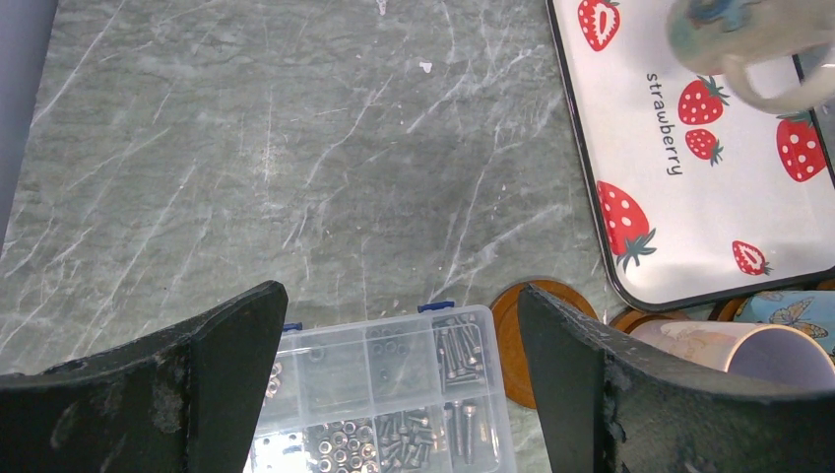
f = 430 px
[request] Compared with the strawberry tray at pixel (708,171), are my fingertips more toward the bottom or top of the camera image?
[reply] bottom
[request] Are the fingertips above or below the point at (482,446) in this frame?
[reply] above
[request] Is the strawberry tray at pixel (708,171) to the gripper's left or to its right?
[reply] right
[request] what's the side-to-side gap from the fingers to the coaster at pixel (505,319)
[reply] 8.2cm right
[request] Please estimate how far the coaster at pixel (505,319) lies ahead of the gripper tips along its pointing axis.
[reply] 9.7cm
